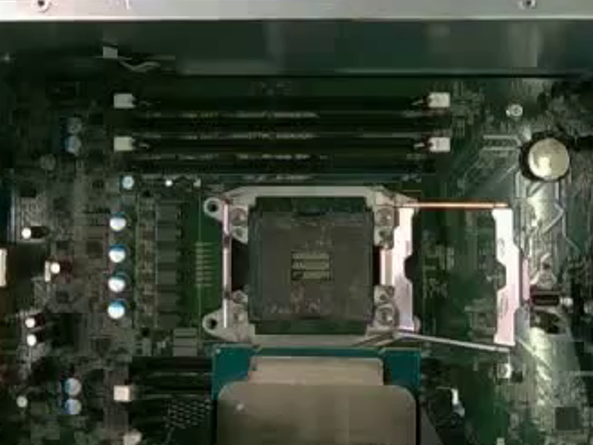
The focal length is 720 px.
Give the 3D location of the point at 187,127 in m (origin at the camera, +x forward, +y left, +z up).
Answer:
(0.344, 0.053, 0.046)

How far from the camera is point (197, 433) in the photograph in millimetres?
145

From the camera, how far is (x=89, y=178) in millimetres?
346

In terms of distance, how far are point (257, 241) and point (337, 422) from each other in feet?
0.630

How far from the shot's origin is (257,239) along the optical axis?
0.346m

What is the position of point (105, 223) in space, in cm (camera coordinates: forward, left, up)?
(34.6, 9.2, 0.0)

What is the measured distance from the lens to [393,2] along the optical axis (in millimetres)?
196

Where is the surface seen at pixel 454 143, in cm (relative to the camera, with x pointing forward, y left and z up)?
(34.7, -7.6, 3.8)

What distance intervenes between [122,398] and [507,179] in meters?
0.207

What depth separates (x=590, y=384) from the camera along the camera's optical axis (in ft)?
1.156

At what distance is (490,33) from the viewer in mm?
260

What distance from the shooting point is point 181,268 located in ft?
1.137

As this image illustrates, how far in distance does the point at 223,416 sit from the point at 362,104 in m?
0.216

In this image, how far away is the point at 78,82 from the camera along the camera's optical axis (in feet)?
1.125

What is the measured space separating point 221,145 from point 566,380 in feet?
0.651

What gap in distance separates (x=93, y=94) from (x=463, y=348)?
0.216m

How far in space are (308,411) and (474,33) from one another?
16.2cm

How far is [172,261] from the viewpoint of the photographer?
342mm
